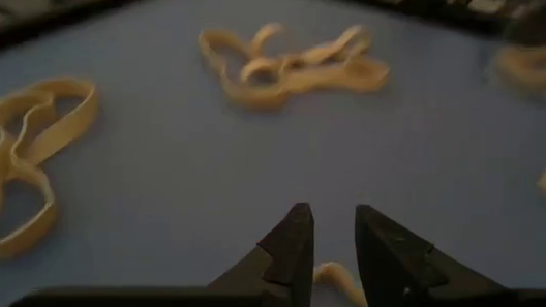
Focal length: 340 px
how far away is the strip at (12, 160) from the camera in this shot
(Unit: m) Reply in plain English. The range from the camera to the strip at (12, 160) is 0.218 meters.
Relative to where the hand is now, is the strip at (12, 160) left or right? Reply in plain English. The strip at (12, 160) is positioned to the gripper's left.
